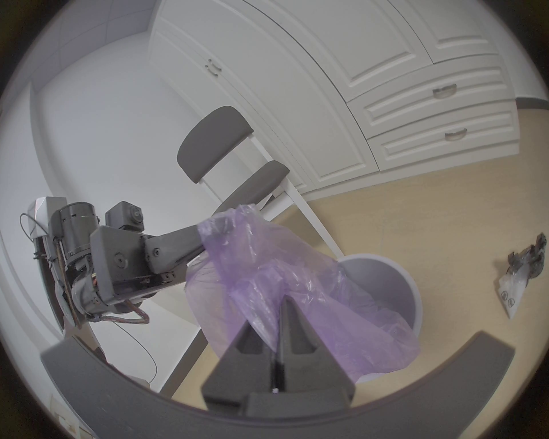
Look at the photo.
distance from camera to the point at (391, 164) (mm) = 567
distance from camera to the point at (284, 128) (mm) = 714
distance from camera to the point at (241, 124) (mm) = 578
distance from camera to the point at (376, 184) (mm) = 703
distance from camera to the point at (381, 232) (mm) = 510
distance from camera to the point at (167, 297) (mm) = 653
